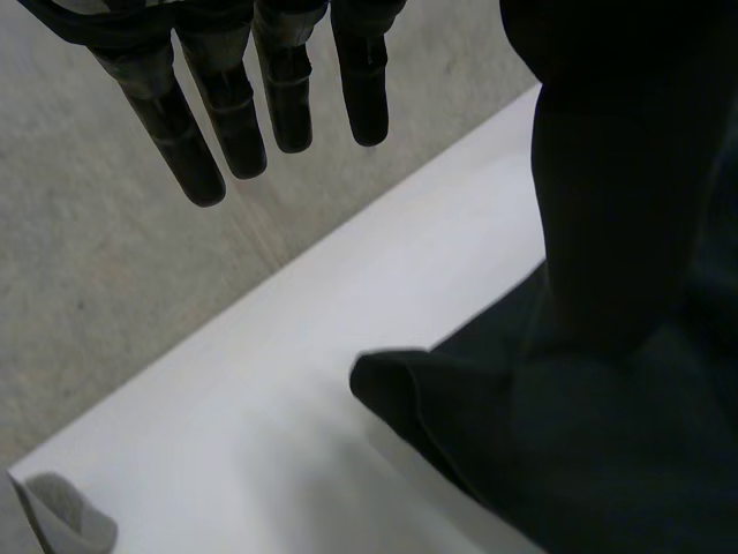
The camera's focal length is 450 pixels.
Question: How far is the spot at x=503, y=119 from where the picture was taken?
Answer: 71.7 cm

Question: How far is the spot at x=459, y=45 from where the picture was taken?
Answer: 73.0 cm

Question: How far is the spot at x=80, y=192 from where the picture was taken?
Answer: 47.9 cm

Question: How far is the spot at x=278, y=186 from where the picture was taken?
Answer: 59.6 cm

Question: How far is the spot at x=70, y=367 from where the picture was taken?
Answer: 49.3 cm

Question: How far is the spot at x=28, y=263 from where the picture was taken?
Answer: 46.2 cm

